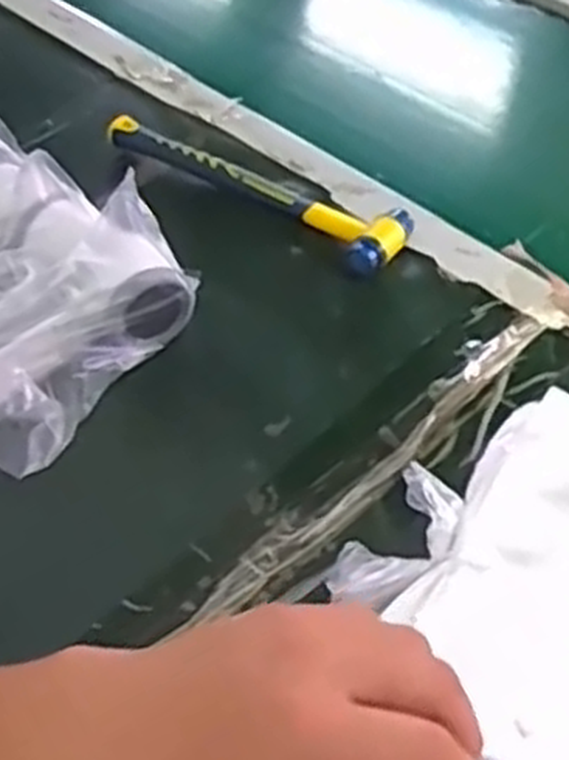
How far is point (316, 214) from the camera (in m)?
0.695
